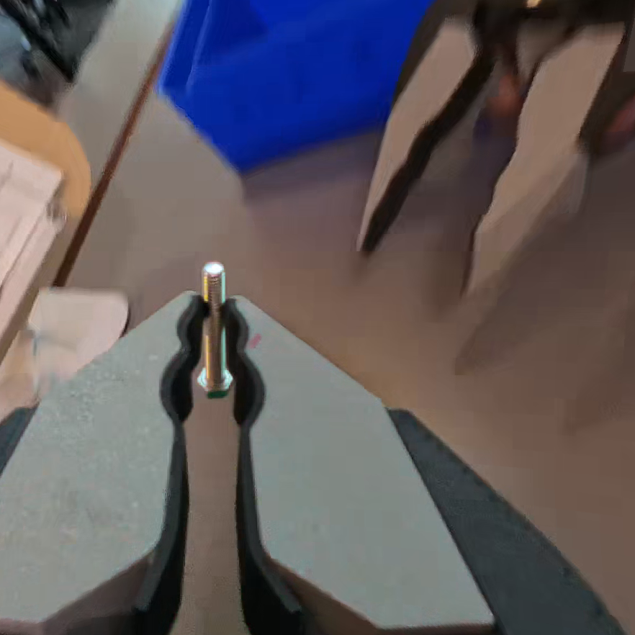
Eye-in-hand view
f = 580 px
| distance camera to the silver bolt at (213, 298) (inches) | 5.3 |
| the point at (155, 117) to the silver bolt at (213, 298) straight line (inches) | 21.7 |
| distance from camera to the point at (39, 124) (inches) | 15.3 |
| the point at (348, 20) z-depth (inches) | 14.8 |
| distance the point at (617, 358) to the point at (39, 124) (inches) | 14.9 |
